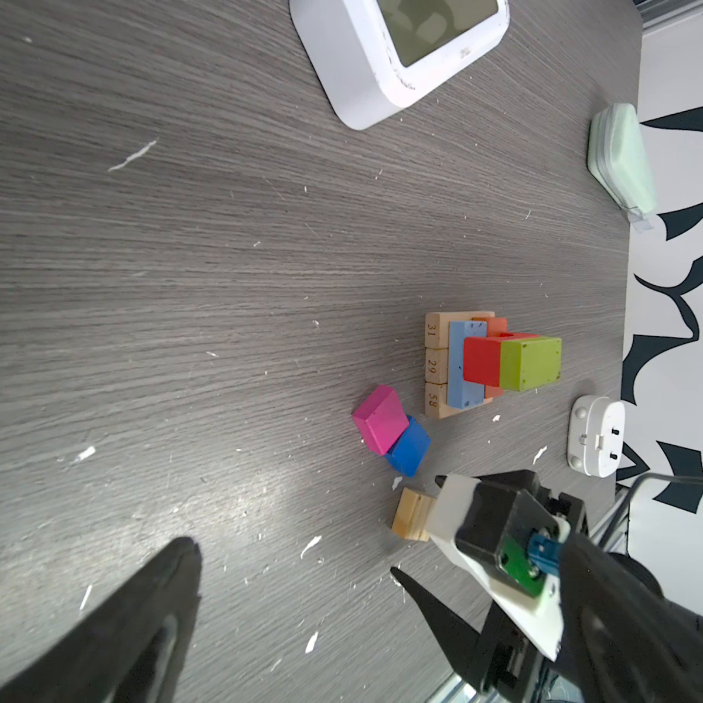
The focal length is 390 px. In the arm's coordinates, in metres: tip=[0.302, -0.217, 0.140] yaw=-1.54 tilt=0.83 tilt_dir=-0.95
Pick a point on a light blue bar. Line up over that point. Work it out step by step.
Light blue bar: pixel (459, 370)
Where the gripper would land: (189, 441)
Gap right in the picture ≈ 0.180 m
Gap up in the picture ≈ 0.018 m
Picture right, in the arm's axes = (cos(yaw), sin(yaw)) = (cos(-1.54), sin(-1.54)) = (0.031, -1.000)
Picture up, in the arm's axes = (-sin(yaw), cos(yaw)) = (1.000, 0.031)
Move = gap right × picture right + gap up × picture up = 0.180 × (0.031, -1.000) + 0.018 × (1.000, 0.031) = (0.024, -0.179) m
Target = tip + move = (0.302, -0.217) + (0.024, -0.179) = (0.326, -0.396) m
Distance to move = √(0.024² + (-0.179)²) = 0.181 m
Already lined up (within 0.02 m)? 0.181 ≥ 0.02, so no
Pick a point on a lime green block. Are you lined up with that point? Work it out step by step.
Lime green block: pixel (529, 364)
Where the gripper would land: (189, 441)
Gap right in the picture ≈ 0.186 m
Gap up in the picture ≈ 0.026 m
Picture right, in the arm's axes = (cos(yaw), sin(yaw)) = (cos(-1.54), sin(-1.54)) = (0.031, -1.000)
Picture up, in the arm's axes = (-sin(yaw), cos(yaw)) = (1.000, 0.031)
Move = gap right × picture right + gap up × picture up = 0.186 × (0.031, -1.000) + 0.026 × (1.000, 0.031) = (0.032, -0.185) m
Target = tip + move = (0.302, -0.217) + (0.032, -0.185) = (0.334, -0.402) m
Distance to move = √(0.032² + (-0.185)²) = 0.188 m
Lined up (within 0.02 m)? 0.188 ≥ 0.02, so no
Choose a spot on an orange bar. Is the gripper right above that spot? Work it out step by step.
Orange bar: pixel (491, 326)
Where the gripper would land: (189, 441)
Gap right in the picture ≈ 0.215 m
Gap up in the picture ≈ 0.048 m
Picture right, in the arm's axes = (cos(yaw), sin(yaw)) = (cos(-1.54), sin(-1.54)) = (0.031, -1.000)
Picture up, in the arm's axes = (-sin(yaw), cos(yaw)) = (1.000, 0.031)
Move = gap right × picture right + gap up × picture up = 0.215 × (0.031, -1.000) + 0.048 × (1.000, 0.031) = (0.055, -0.214) m
Target = tip + move = (0.302, -0.217) + (0.055, -0.214) = (0.357, -0.431) m
Distance to move = √(0.055² + (-0.214)²) = 0.221 m
Lined up (within 0.02 m)? 0.221 ≥ 0.02, so no
